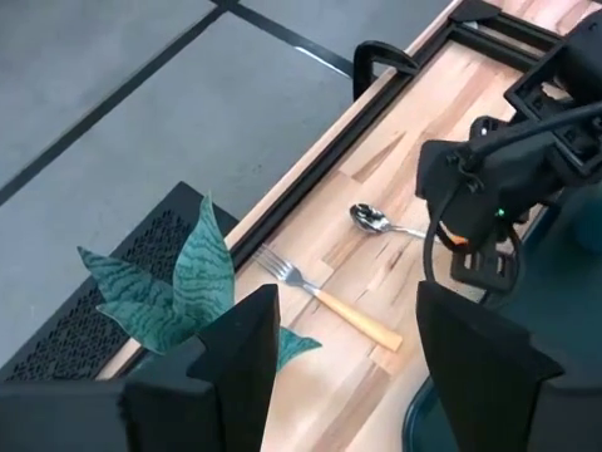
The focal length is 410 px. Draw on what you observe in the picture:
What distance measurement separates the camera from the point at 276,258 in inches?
20.38

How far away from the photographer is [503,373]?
6.5 cm

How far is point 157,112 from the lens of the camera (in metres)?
1.77

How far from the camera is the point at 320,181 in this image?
56.4 cm

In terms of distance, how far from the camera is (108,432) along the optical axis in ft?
0.12

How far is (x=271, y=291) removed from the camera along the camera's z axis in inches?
3.89

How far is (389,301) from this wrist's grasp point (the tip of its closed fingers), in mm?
388

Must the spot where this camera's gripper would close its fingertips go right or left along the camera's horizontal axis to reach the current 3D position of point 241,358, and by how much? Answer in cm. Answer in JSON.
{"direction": "left", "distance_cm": 2.3}

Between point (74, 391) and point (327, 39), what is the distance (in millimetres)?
1974

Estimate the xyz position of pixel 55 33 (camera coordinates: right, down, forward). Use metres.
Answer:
(-1.261, -0.991, 2.106)

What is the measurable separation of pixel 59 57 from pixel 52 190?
0.79 m

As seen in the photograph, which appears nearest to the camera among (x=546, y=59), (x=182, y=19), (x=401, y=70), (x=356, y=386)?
(x=546, y=59)

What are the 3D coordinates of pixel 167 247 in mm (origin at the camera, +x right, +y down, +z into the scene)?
(-284, 47, 871)

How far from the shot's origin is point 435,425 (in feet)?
1.36

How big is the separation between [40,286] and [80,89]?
3.126 feet

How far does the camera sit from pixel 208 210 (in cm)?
29.0

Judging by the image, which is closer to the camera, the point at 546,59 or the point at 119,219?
the point at 546,59

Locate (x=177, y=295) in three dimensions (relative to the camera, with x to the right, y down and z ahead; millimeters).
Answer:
(-97, 55, 320)

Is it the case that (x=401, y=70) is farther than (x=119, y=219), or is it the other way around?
(x=119, y=219)

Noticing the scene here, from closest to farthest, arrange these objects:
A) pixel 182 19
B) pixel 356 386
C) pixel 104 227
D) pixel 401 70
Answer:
pixel 356 386, pixel 401 70, pixel 104 227, pixel 182 19

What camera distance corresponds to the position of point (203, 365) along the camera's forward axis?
0.06 metres

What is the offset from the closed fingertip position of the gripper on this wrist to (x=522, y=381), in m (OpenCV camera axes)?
(0.021, 0.003, -0.049)

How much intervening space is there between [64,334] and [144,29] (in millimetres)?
1703

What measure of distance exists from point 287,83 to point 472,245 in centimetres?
154.3

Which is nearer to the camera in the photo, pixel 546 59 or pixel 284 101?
pixel 546 59

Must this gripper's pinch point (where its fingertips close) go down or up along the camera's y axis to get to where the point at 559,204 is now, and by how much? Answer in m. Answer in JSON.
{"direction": "up", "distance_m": 0.048}

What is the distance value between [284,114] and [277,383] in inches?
53.59
